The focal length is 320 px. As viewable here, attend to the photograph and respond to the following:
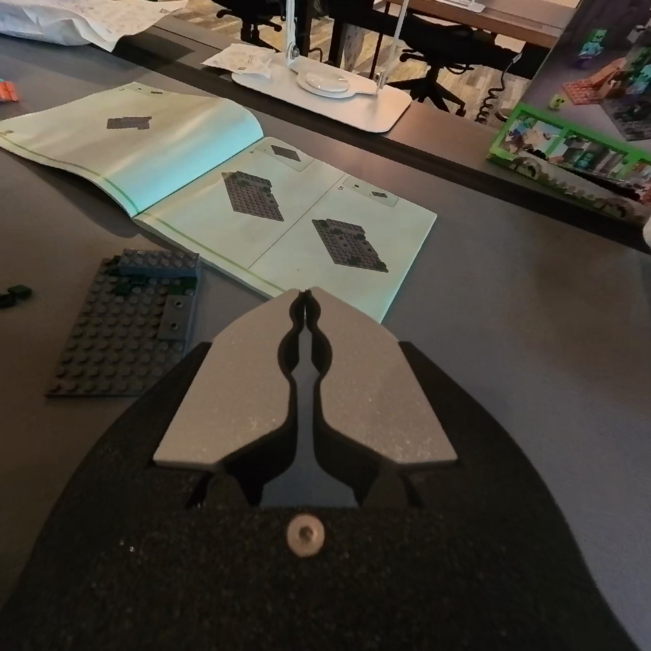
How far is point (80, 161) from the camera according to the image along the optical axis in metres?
0.237

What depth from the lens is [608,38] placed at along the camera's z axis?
29.4 cm

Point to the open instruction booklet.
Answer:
[206, 196]

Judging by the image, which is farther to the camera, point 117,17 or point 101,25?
point 117,17

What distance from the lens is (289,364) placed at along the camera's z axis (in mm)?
105

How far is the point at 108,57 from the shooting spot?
37.9cm

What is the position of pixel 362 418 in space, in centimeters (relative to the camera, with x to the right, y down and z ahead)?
(0.8, 2.1, 7.4)

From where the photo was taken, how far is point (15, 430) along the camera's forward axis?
0.145 metres

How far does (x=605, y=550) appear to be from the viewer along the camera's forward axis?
6.72 inches

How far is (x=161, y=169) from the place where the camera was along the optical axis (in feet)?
0.812

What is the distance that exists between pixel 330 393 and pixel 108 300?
0.575ft

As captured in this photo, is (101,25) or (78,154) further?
(101,25)

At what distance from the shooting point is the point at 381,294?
235mm

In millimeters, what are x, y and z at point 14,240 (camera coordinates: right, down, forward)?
(-214, -59, 202)

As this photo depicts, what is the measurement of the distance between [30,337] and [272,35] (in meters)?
3.416

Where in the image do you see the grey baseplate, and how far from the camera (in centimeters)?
(118, 334), 17.6 centimeters

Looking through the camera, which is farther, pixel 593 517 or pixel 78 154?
pixel 78 154

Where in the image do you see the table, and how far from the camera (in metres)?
(501,343), 0.233 metres

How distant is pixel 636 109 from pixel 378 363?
1.367 ft

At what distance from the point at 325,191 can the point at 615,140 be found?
29.9 cm
